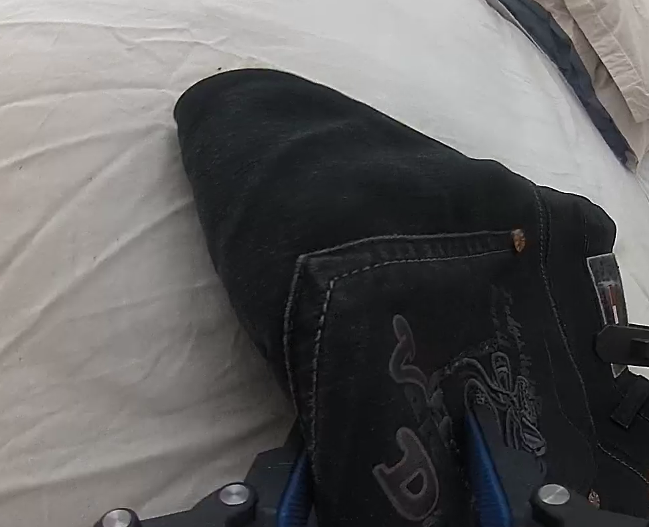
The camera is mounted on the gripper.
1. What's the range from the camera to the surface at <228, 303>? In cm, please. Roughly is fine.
Close to 13 cm.
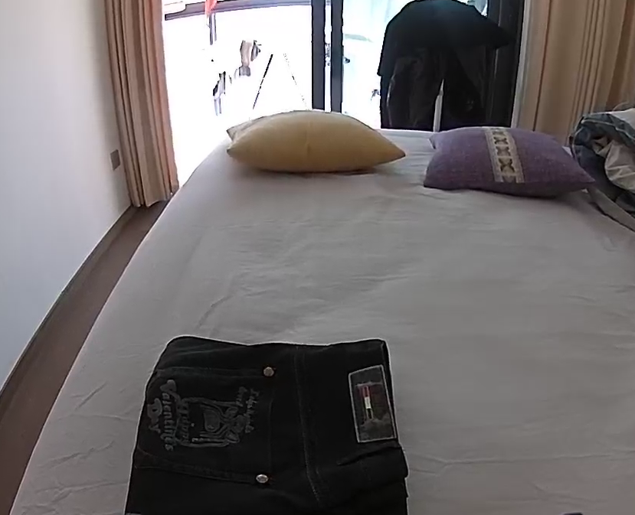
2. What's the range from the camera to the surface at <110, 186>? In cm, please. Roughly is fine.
Close to 221 cm.
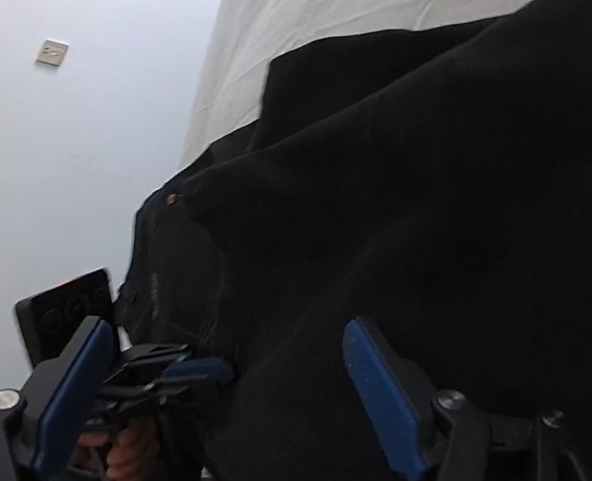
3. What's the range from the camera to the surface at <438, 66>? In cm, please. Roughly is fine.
Close to 12 cm.
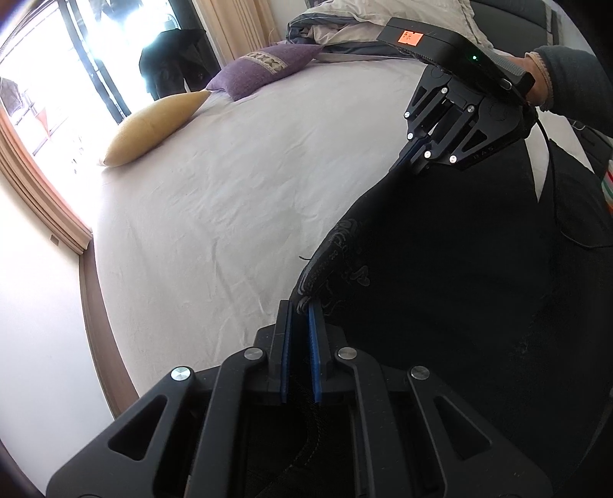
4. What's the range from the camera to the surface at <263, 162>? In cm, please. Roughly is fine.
Close to 35 cm.
